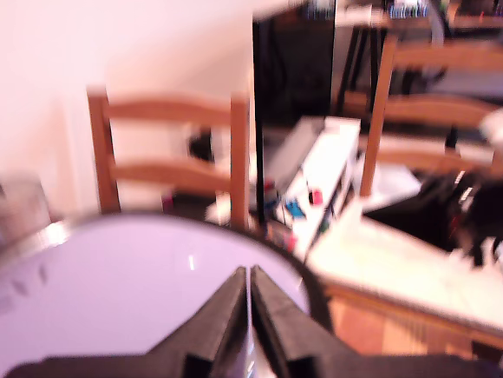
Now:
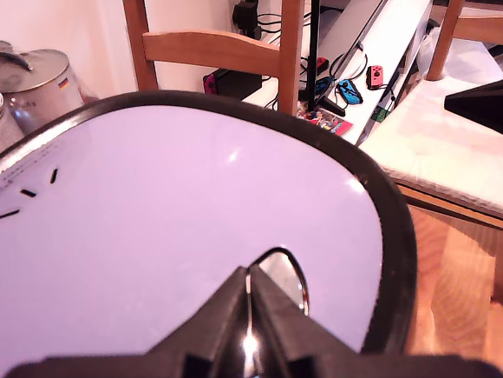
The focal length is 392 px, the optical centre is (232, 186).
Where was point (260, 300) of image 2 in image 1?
on the gripper
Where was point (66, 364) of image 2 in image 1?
on the gripper
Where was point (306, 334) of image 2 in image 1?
on the gripper
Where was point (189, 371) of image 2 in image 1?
on the gripper
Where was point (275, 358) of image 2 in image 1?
on the gripper
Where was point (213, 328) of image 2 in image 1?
on the gripper
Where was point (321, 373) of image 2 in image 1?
on the gripper
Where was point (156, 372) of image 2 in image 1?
on the gripper
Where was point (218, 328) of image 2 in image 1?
on the gripper
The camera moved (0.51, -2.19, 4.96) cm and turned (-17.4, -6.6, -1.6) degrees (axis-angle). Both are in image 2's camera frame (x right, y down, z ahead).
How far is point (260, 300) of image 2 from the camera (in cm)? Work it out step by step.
In image 1: it moves with the camera, so can't triangulate
Estimated depth: about 10.4 cm
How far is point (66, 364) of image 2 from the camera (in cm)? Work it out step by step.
In image 1: it moves with the camera, so can't triangulate
Estimated depth: about 5.8 cm
